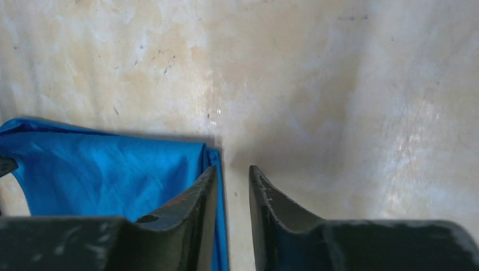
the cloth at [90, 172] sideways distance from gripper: left: 128 mm
